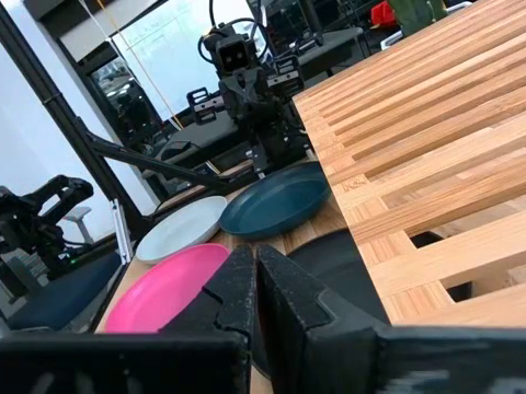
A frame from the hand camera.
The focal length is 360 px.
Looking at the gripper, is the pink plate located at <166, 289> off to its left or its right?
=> left
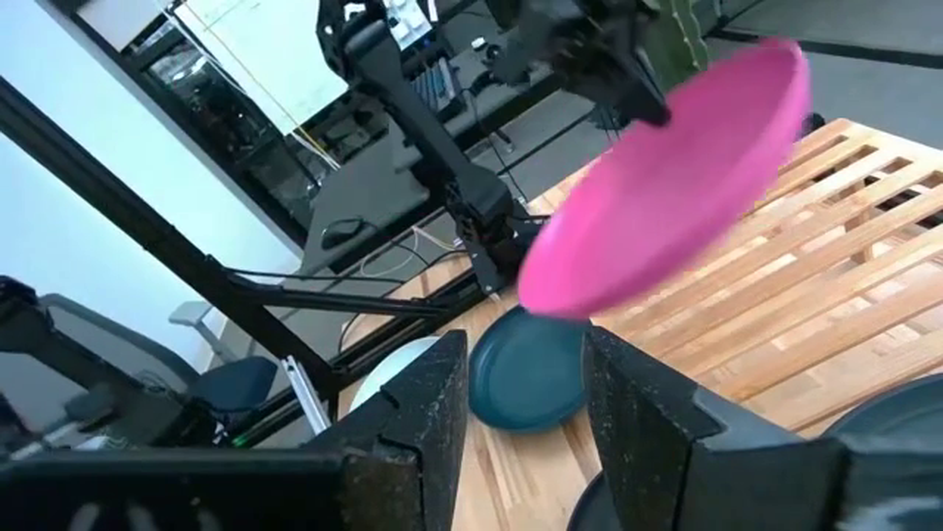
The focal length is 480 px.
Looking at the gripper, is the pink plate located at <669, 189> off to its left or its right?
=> right
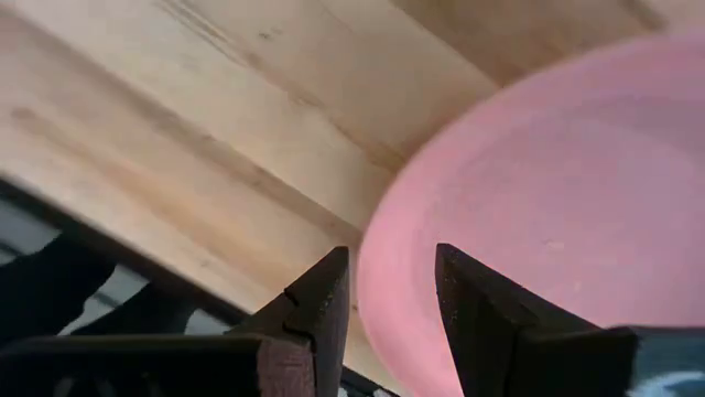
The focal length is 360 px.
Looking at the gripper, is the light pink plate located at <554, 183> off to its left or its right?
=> right
